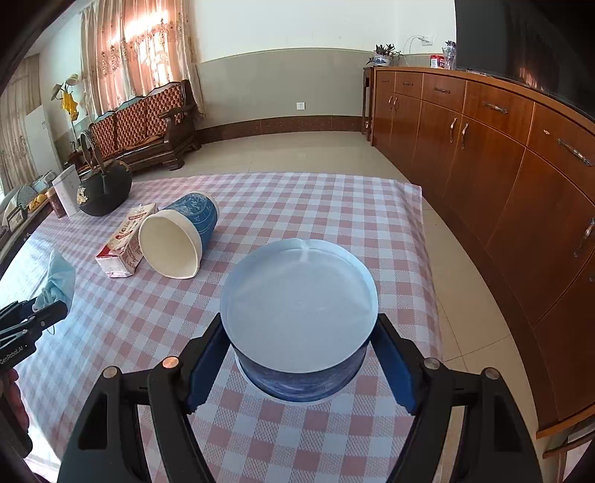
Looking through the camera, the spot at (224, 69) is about 1.66 meters away.
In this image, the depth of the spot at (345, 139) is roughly 2.00 meters.
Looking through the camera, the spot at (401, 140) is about 1.31 meters away.
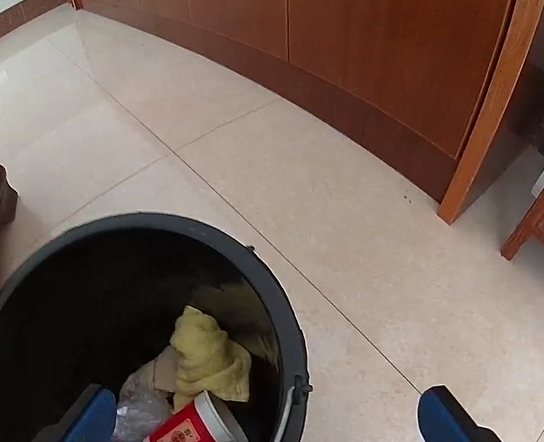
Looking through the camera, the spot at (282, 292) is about 0.22 meters away.
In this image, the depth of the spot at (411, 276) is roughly 0.50 meters.
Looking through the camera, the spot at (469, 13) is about 0.34 meters away.
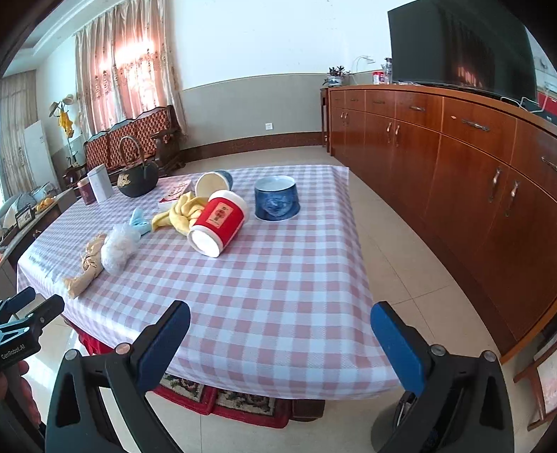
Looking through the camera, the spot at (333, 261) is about 0.26 meters away.
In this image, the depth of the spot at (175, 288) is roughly 0.25 meters.
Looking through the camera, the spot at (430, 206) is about 0.86 meters away.
